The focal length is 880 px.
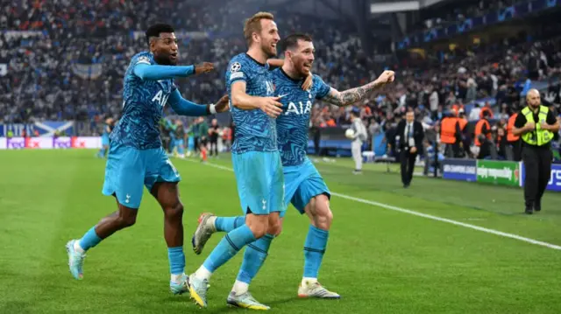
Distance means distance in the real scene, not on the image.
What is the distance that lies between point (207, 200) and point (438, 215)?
540 centimetres

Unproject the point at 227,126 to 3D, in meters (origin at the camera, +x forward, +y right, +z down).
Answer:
(58.53, -3.54, -2.05)

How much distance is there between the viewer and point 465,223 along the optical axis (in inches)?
566

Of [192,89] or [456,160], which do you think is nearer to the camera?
[456,160]

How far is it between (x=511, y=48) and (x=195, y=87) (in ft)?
80.7

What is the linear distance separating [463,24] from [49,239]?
45395 mm

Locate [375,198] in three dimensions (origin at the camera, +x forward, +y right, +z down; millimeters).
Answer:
(19578, 2125, 940)

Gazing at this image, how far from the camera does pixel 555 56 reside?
42.2 meters

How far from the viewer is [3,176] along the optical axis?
27.7 meters

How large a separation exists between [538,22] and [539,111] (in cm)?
3664

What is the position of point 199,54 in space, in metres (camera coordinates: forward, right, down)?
(67.69, -6.26, -7.92)

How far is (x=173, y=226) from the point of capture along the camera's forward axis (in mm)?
7996

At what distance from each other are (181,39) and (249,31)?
209 ft

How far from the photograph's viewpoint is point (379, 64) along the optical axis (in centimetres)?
6581

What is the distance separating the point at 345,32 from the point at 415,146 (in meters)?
49.3

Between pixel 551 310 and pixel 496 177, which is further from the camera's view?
pixel 496 177

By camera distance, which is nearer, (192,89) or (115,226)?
(115,226)

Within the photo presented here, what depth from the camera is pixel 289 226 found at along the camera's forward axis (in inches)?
540

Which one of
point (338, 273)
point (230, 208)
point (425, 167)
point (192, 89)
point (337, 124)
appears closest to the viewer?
point (338, 273)

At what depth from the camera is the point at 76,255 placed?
26.8ft

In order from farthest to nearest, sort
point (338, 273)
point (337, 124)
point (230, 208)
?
point (337, 124) > point (230, 208) > point (338, 273)

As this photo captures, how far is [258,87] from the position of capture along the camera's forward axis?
6.91 m

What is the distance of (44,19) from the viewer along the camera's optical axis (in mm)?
72500
